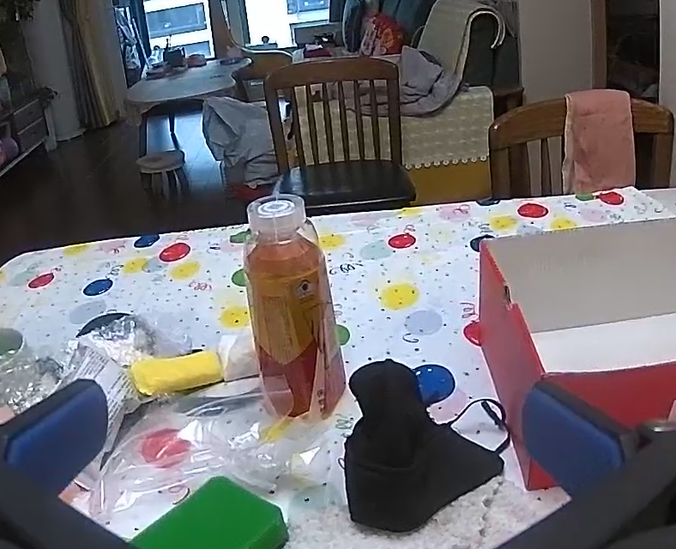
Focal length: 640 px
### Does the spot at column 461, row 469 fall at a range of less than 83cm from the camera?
yes

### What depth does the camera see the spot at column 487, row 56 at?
roughly 213.5cm

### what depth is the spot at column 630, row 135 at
roughly 121.5cm

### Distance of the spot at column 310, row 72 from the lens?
roughly 197.2cm

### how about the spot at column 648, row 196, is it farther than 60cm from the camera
yes

